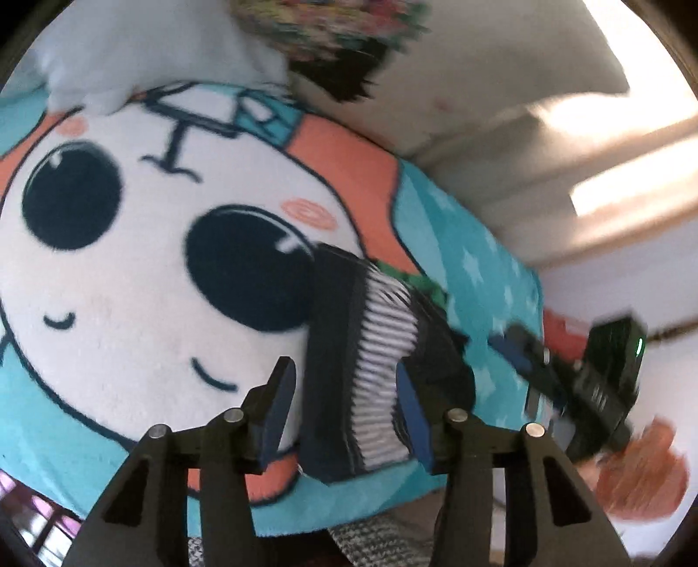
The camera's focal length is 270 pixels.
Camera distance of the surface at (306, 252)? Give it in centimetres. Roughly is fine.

21 centimeters.

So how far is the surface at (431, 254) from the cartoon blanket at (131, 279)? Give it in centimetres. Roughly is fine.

30 centimeters.

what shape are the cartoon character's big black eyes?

They're round, close to oval.

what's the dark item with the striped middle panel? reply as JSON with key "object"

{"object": "folded piece of clothing"}

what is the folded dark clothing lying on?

It's lying on the blanket with the cartoon face.

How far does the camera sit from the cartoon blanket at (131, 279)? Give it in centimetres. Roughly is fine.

13 centimeters.

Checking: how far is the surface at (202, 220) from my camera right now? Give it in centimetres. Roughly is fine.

16 centimeters.

